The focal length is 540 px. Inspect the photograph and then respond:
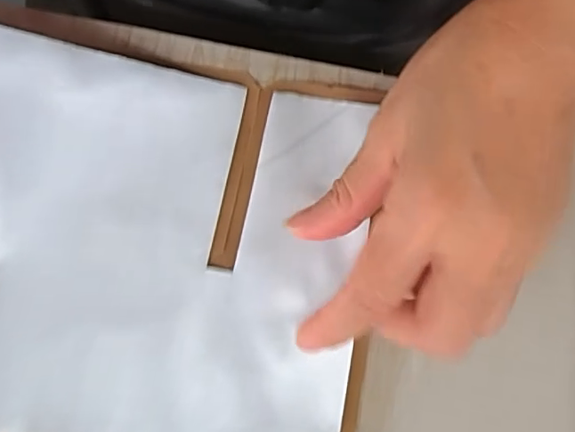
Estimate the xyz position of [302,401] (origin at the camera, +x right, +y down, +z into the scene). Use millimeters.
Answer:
(8, 80, 250)

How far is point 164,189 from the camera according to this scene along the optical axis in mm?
265

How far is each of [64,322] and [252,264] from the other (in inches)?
3.51

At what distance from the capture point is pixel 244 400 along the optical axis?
9.89 inches

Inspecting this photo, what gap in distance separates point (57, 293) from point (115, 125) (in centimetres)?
8.2

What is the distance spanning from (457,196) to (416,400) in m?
0.119

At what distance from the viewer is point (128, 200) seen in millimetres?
265

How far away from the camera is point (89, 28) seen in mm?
280

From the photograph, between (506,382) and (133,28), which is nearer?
(506,382)

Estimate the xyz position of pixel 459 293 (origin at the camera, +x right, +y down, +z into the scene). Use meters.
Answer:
(0.060, 0.026, 0.186)

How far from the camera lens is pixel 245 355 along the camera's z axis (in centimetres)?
25.4

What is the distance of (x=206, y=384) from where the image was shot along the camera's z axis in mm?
252

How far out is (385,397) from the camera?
0.252 meters

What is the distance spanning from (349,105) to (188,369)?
145 millimetres

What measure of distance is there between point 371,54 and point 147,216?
157 millimetres

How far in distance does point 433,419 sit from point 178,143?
0.175 meters

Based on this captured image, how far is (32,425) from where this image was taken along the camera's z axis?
258mm

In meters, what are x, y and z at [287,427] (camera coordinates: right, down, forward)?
(0.001, 0.091, 0.249)

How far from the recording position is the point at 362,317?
0.631 feet

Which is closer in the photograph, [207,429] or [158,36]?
[207,429]
